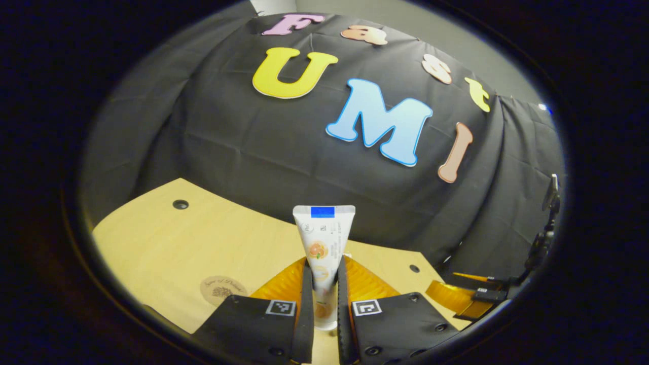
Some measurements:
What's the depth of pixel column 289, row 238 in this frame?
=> 553 mm.
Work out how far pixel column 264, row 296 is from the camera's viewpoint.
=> 70 mm.
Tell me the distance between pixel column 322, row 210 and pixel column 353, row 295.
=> 68 mm.
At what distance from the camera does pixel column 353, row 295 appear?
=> 76 mm.
